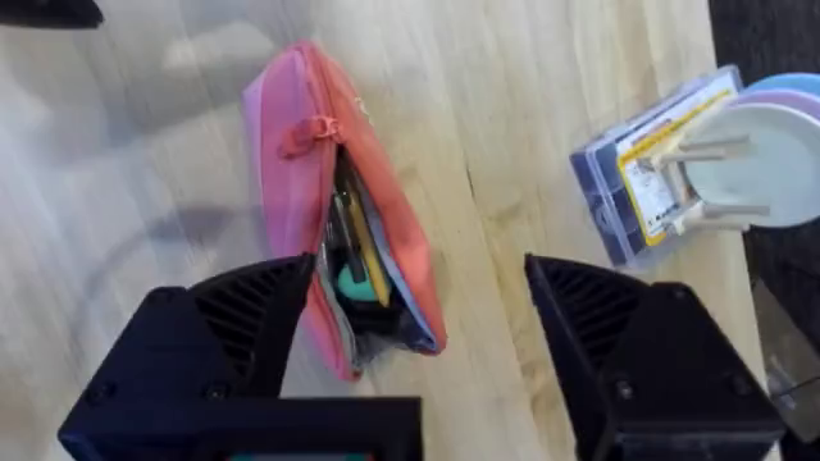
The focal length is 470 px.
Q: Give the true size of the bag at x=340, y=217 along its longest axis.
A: 22 cm
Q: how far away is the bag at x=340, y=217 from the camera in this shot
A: 33 cm
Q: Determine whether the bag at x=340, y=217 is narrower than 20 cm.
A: Yes
